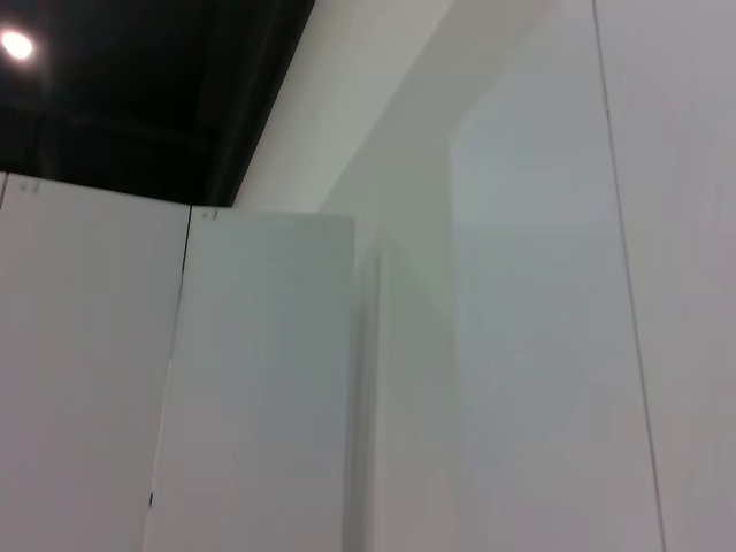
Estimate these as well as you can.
In this picture, how far from the camera is the dark ceiling located at 139,81 (meters)?
3.31 meters

How much extra depth does the spot at pixel 207,480 have over the spot at pixel 669,350 (meters)?
0.65 meters

What's the straight distance from the spot at pixel 283,413 over to the dark ceiling located at 139,81 (meters)?
2.51 meters

What's the z-distance of the spot at pixel 283,413 from the camera (meters)?
1.31 meters

